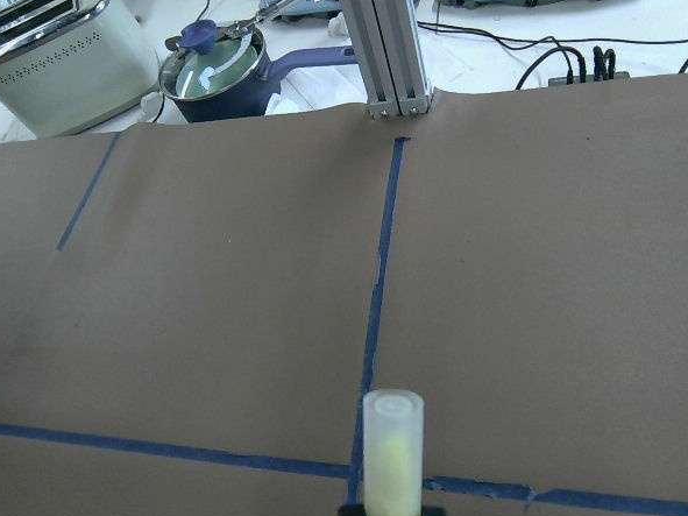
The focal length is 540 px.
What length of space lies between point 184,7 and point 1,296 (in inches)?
27.68

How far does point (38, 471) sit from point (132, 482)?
4.00 inches

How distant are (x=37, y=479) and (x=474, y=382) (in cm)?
39.3

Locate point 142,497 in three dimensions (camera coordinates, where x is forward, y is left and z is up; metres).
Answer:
(0.446, 0.166, -0.198)

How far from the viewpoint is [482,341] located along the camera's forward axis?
0.436 metres

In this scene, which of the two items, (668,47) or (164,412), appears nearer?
(164,412)

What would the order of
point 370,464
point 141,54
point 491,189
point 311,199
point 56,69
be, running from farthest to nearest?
point 141,54, point 56,69, point 311,199, point 491,189, point 370,464

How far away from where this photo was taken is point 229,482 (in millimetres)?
431

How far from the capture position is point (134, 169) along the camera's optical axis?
0.687 meters

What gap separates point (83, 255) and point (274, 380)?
0.308m

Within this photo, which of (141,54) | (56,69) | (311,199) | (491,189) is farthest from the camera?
(141,54)

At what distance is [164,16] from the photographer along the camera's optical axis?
1.068m

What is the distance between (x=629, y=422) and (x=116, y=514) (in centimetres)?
40.2

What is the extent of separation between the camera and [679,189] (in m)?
0.459

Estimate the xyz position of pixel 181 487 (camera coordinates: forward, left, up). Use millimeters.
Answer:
(441, 133, -187)

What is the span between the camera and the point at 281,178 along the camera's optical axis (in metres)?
0.602

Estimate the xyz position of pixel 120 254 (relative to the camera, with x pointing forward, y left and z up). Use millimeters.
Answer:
(610, 253, 4)

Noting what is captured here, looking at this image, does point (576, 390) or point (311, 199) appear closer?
point (576, 390)

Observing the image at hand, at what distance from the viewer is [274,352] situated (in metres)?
0.485

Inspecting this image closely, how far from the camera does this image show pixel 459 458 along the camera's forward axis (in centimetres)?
39.4

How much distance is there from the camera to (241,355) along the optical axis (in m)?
0.492

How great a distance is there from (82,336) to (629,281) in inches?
20.46

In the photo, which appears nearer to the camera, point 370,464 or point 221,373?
point 370,464
